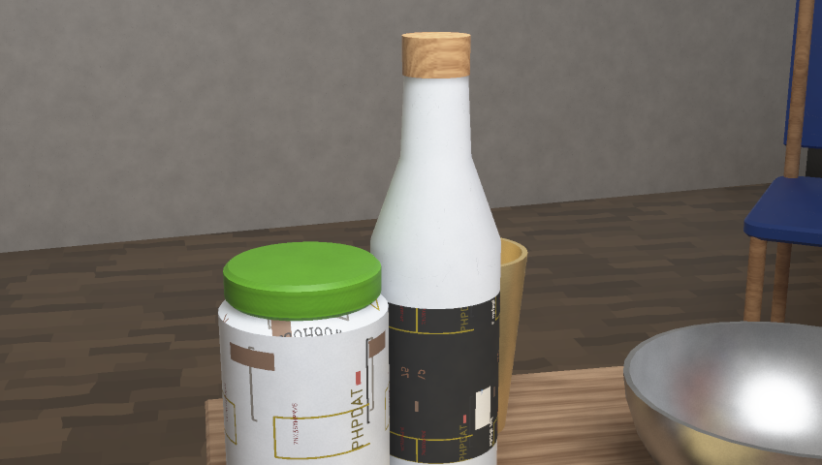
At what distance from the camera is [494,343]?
0.502 metres

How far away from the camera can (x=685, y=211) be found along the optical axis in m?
3.766

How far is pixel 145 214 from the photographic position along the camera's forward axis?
343.1 cm

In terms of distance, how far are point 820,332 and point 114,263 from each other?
2.826m

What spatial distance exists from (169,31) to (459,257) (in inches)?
118.13

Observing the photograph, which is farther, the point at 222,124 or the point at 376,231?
the point at 222,124

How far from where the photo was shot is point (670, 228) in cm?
356.2

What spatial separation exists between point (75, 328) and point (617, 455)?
229.4 cm

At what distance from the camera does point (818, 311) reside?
2.788m

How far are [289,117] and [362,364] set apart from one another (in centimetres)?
310.3

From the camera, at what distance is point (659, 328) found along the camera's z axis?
8.763 feet

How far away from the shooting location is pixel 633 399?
517 millimetres

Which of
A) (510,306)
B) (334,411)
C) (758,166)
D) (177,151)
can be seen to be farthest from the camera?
(758,166)

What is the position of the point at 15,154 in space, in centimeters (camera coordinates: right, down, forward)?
(-117.9, -23.2, 325.8)

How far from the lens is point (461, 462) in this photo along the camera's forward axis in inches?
19.78

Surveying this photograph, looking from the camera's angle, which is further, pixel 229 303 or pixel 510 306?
pixel 510 306

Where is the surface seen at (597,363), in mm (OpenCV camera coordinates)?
(419, 295, 2459)
